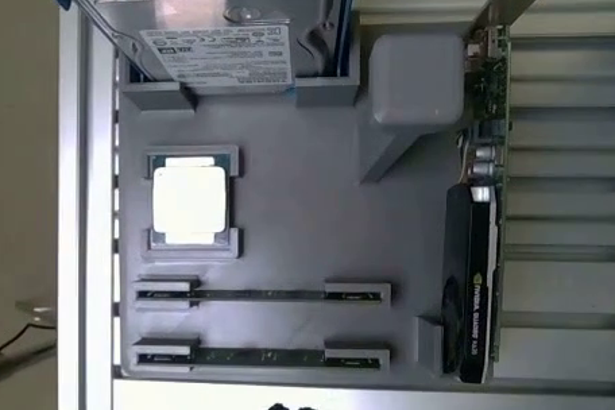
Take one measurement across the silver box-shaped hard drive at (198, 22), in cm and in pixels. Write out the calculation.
Physical size ≈ 10.1 cm
Endpoints: (95, 22), (343, 22)
Size in the image = 343 - 95 = 248 px
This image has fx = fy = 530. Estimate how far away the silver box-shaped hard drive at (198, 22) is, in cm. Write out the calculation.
Distance from the camera = focal length · physical size / size in the image = 530 · 10.1 / 248 = 21.6 cm
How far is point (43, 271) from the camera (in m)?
1.239
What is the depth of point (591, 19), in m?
0.296
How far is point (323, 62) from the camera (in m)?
0.255
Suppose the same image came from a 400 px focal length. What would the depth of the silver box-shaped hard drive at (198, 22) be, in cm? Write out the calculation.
Distance from the camera = focal length · physical size / size in the image = 400 · 10.1 / 248 = 16.3 cm
